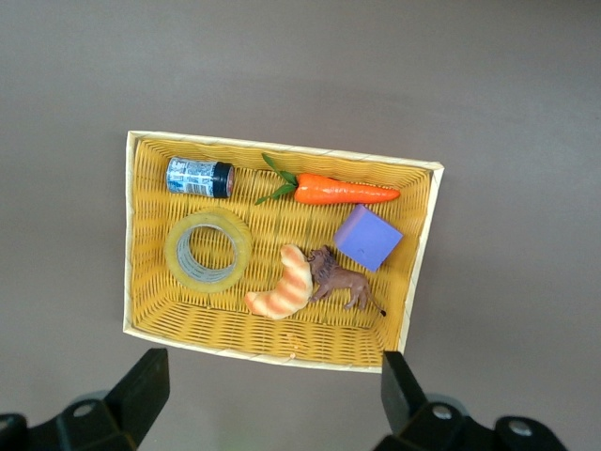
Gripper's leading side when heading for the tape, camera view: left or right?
left

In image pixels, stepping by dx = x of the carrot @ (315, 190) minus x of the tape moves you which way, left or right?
right

